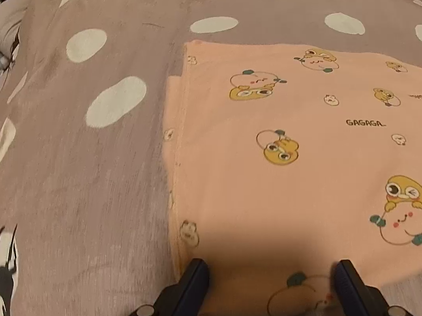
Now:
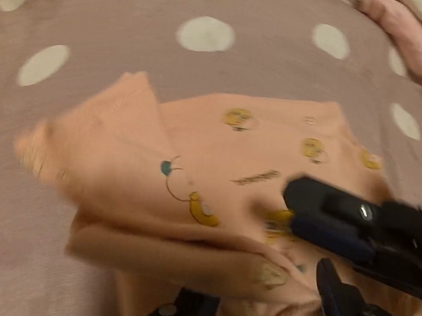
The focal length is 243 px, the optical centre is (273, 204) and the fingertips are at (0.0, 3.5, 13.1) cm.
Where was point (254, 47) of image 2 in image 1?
[380, 34]
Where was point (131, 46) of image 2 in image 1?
[293, 23]
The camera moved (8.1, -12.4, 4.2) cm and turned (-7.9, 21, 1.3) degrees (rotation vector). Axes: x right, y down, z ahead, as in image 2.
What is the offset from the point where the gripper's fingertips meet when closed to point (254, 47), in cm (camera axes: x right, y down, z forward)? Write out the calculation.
Match in image 1: (380, 34)
Lens distortion: too large to triangulate
Depth ≈ 25.1 cm
Right of the camera ≈ -2.4 cm
Down from the camera ≈ -19.2 cm
From the fingertips = (right, down, depth) − fingertips = (-2.4, -19.2, 25.1) − (0.0, 3.5, 13.1) = (-2.4, -22.7, 12.0) cm
Would closing now pinch that exact spot? no
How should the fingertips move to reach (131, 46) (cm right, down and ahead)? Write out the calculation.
Match in image 1: (293, 23)
Lens distortion: too large to triangulate
Depth ≈ 18.7 cm
Right of the camera ≈ -15.4 cm
Down from the camera ≈ -17.1 cm
From the fingertips = (right, down, depth) − fingertips = (-15.4, -17.1, 18.7) − (0.0, 3.5, 13.1) = (-15.4, -20.6, 5.6) cm
Would closing now pinch that exact spot? no
